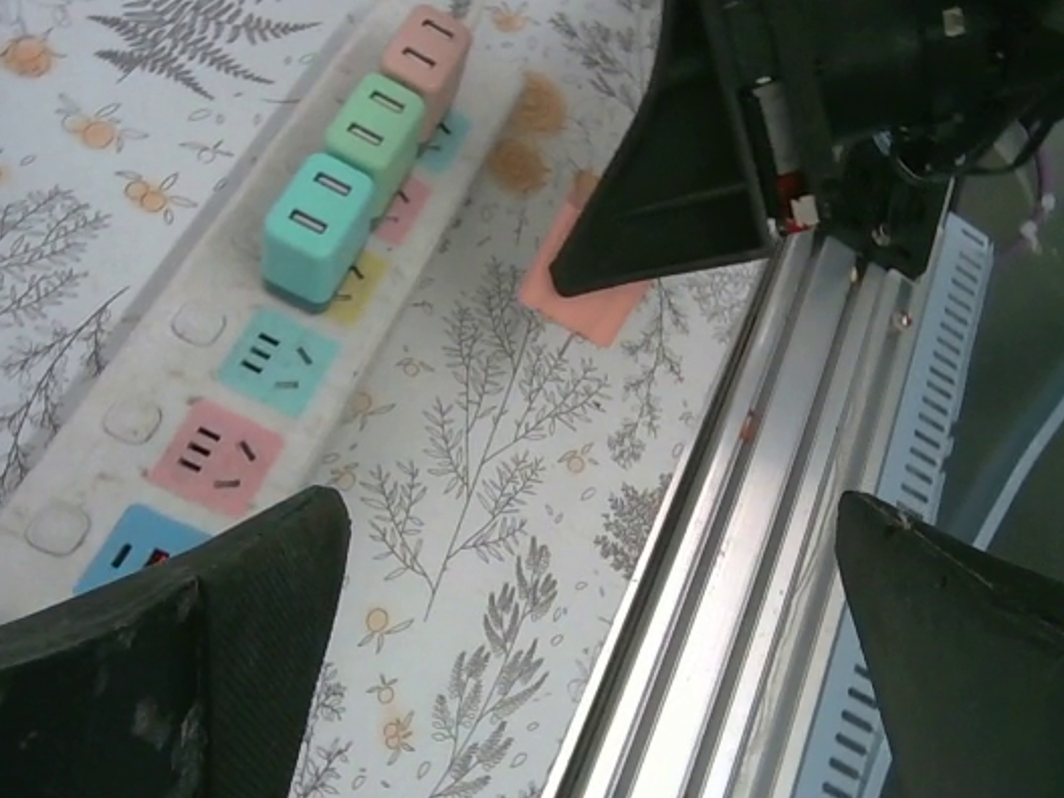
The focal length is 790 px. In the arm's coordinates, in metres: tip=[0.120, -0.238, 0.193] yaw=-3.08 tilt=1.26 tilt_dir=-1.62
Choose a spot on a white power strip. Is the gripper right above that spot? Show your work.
White power strip: pixel (215, 409)
Spot straight below the gripper: (442, 613)
Gap right in the image ~ -0.091 m
Gap up in the image ~ 0.064 m
Image right, in the arm's axes = (cos(yaw), sin(yaw)) = (cos(-3.08), sin(-3.08)) = (-0.998, -0.062)
Image up, in the arm's axes = (-sin(yaw), cos(yaw)) = (0.062, -0.998)
Move = gap right * image right + gap up * image up = -0.091 * (-0.998, -0.062) + 0.064 * (0.062, -0.998) = (0.095, -0.058) m
New position = tip + move = (0.120, -0.238) + (0.095, -0.058) = (0.215, -0.296) m
Length of the move = sqrt(0.095**2 + (-0.058)**2) = 0.111 m
Lined up (within 0.02 m)? 0.111 >= 0.02, so no
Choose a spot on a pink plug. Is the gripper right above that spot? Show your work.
Pink plug: pixel (424, 55)
Spot straight below the gripper: (442, 613)
Gap right in the image ~ -0.034 m
Gap up in the image ~ 0.199 m
Image right, in the arm's axes = (cos(yaw), sin(yaw)) = (cos(-3.08), sin(-3.08)) = (-0.998, -0.062)
Image up, in the arm's axes = (-sin(yaw), cos(yaw)) = (0.062, -0.998)
Move = gap right * image right + gap up * image up = -0.034 * (-0.998, -0.062) + 0.199 * (0.062, -0.998) = (0.046, -0.196) m
New position = tip + move = (0.120, -0.238) + (0.046, -0.196) = (0.166, -0.434) m
Length of the move = sqrt(0.046**2 + (-0.196)**2) = 0.201 m
Lined up (within 0.02 m)? 0.201 >= 0.02, so no
